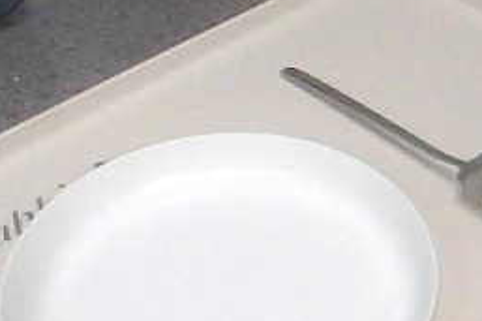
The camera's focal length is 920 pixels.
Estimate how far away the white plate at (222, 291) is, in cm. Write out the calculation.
Actual size ≈ 18.2 cm
Opposite edges: (0, 296), (436, 296)
Size in pixels = 436 − 0 = 436 px
Distance from the camera = focal length × actual size / size in pixels = 920 × 18.2 / 436 = 38.4 cm
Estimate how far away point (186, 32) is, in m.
0.555
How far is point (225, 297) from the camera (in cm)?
40.1
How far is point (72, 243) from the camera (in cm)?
41.9
